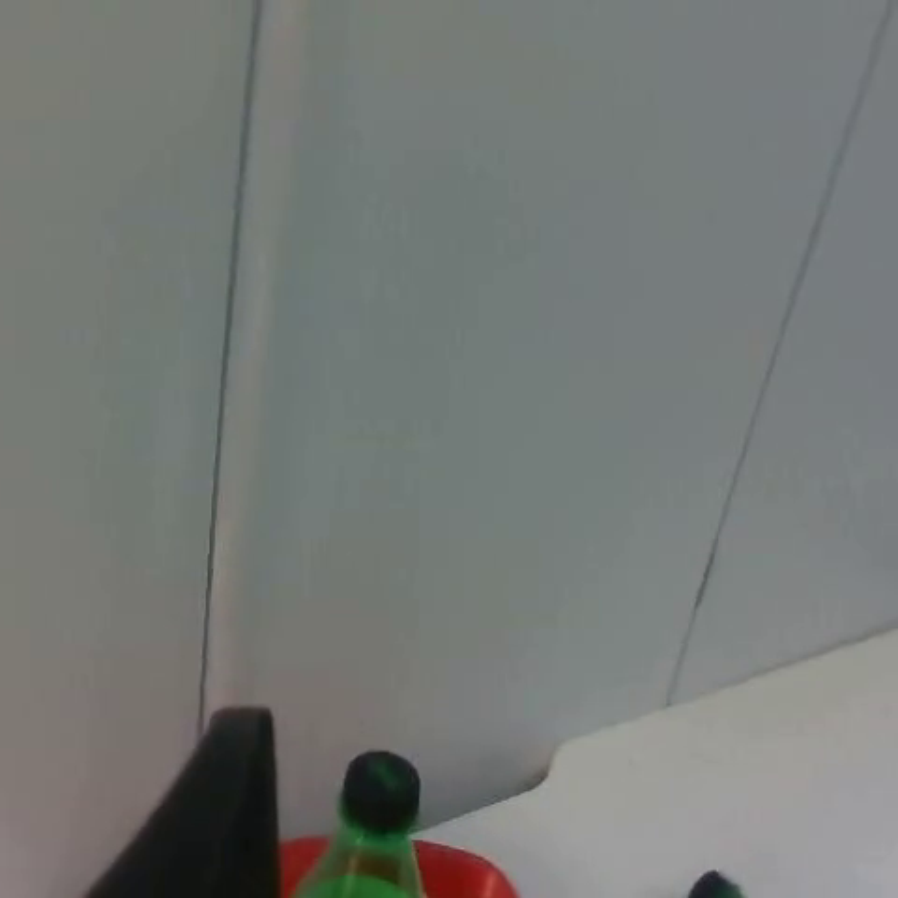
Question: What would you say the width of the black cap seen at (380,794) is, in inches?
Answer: 1.1

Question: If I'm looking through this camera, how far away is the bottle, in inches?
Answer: 17.4

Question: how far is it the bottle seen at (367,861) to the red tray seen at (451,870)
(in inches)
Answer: 10.9

